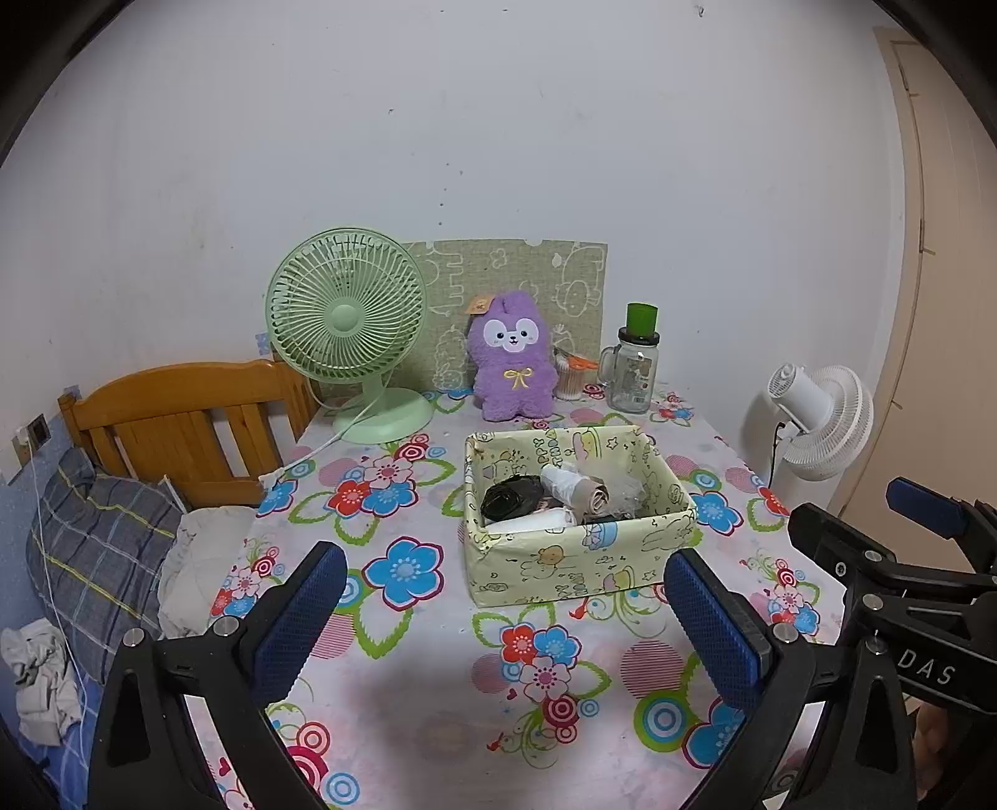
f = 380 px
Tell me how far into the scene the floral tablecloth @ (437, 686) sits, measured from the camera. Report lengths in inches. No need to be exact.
10

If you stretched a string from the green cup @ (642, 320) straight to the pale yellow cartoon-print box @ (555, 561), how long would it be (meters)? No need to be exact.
0.45

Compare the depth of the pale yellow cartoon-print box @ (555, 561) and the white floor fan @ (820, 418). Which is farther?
white floor fan

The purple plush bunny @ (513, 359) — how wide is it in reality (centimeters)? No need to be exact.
13

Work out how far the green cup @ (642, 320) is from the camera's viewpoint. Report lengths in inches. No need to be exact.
23

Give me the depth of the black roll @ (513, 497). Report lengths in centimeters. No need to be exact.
32

